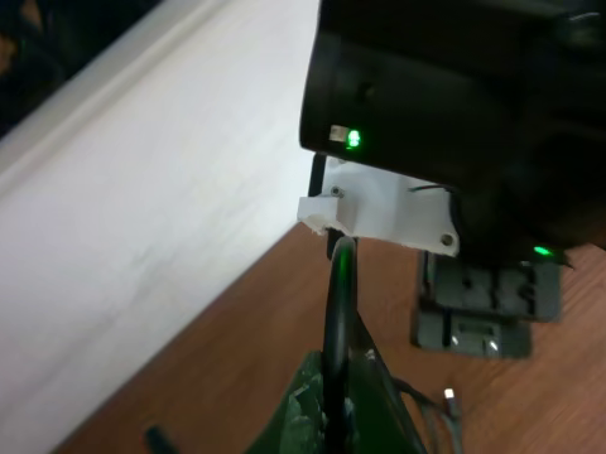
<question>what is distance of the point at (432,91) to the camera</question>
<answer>9.7 cm</answer>
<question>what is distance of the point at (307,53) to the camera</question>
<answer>58.1 cm</answer>
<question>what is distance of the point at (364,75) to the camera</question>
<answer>9.8 cm</answer>
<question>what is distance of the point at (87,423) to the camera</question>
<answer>75.5 cm</answer>
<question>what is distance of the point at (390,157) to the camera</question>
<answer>10.9 cm</answer>
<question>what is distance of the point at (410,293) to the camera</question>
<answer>58.9 cm</answer>
